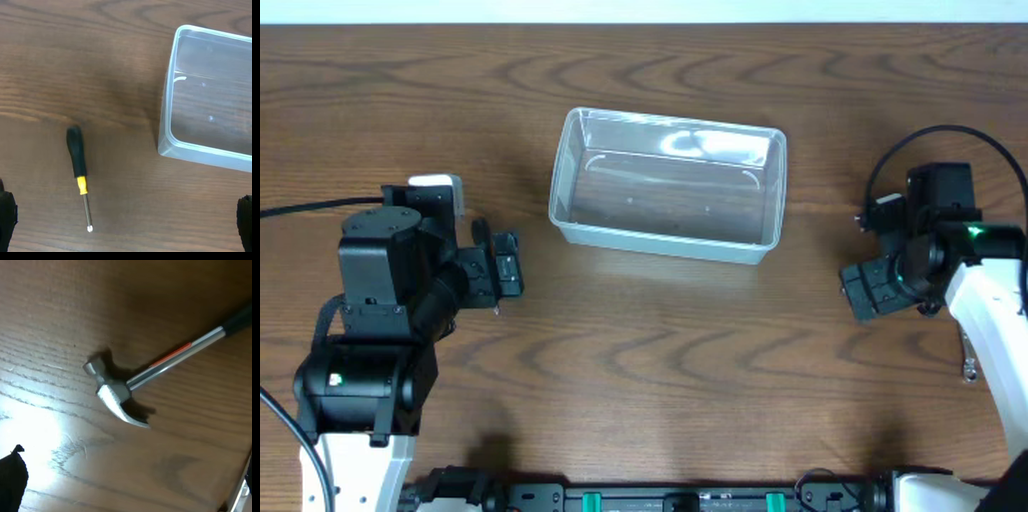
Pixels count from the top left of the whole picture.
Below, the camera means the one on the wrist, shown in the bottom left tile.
Query: If we only count the gripper's forward direction, how far is the hammer near (154, 367) from the fingertips, in centimeters? Number only.
Result: 9.5
Query: The hammer near (154, 367) is the target. How far do I shift sideways and vertically to align, in centimeters? Number only. Positive means left and down.
Result: [-1.4, -1.2]
